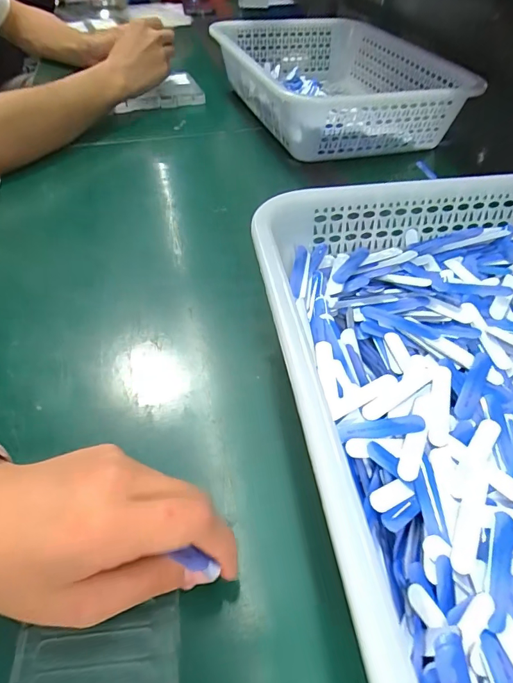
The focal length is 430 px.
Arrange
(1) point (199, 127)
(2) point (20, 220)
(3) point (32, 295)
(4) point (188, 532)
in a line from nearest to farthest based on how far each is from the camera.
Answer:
(4) point (188, 532)
(3) point (32, 295)
(2) point (20, 220)
(1) point (199, 127)

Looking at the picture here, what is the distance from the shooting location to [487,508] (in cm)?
20.5

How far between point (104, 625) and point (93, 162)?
1.724 feet

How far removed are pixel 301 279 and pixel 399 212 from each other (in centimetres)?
9.8

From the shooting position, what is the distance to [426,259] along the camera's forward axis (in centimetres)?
33.1

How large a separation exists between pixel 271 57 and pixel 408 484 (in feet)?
2.50

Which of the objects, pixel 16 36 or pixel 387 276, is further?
pixel 16 36

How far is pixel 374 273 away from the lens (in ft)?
1.06

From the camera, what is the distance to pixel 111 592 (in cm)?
18.2

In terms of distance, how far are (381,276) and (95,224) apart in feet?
0.99

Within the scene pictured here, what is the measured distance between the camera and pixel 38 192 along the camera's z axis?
19.06 inches

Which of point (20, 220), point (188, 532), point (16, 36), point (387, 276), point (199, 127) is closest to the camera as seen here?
point (188, 532)

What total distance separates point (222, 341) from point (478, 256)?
8.34 inches

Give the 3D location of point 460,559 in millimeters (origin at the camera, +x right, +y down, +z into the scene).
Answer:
(94, 100, 195)

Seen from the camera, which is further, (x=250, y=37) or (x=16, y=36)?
(x=16, y=36)

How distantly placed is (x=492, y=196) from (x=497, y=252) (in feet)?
0.14

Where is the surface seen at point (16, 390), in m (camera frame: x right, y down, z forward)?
(-0.165, 0.034, 0.291)

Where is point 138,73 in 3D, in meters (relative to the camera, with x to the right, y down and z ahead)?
(-0.172, -0.390, 0.619)

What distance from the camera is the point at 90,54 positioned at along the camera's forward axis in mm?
732

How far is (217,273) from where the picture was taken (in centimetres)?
39.9

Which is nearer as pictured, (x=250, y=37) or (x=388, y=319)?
(x=388, y=319)

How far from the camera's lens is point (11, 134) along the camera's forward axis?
1.607 ft

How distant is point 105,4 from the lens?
3.713ft
